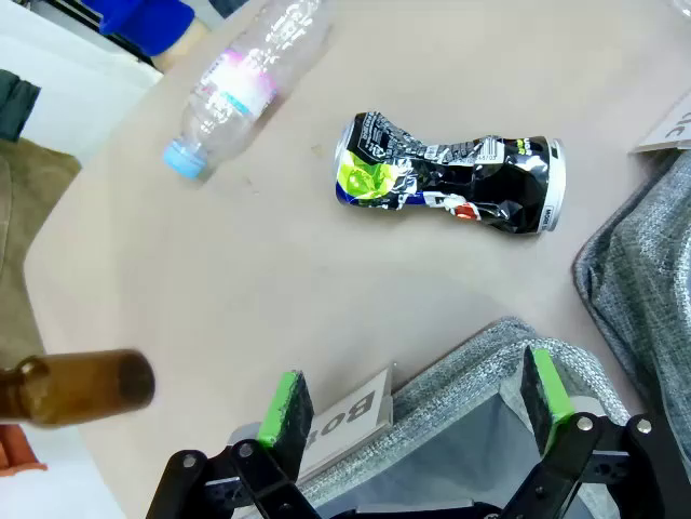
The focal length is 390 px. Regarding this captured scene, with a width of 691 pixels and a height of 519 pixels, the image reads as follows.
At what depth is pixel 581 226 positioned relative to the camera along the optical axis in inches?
8.74

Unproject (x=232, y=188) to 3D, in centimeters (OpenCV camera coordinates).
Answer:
(-8.7, -5.9, 29.1)

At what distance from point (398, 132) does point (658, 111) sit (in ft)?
0.673

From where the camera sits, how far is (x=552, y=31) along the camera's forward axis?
235mm

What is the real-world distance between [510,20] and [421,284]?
21.9cm

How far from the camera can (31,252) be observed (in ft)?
1.208

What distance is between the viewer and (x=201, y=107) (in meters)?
0.250

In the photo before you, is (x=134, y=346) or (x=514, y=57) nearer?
(x=514, y=57)

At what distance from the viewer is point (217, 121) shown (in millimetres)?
258

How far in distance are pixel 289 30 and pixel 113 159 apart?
219 millimetres

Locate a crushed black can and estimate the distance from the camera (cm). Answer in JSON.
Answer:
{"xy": [454, 184], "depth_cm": 20.6}

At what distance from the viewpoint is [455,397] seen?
0.158 meters

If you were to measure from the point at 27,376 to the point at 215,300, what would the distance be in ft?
0.512

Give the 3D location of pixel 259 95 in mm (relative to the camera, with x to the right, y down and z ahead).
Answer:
(-61, -120, 255)

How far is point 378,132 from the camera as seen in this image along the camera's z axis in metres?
0.223

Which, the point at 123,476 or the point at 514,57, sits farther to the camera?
the point at 123,476

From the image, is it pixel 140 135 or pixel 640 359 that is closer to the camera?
pixel 640 359

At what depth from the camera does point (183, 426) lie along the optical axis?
11.24 inches
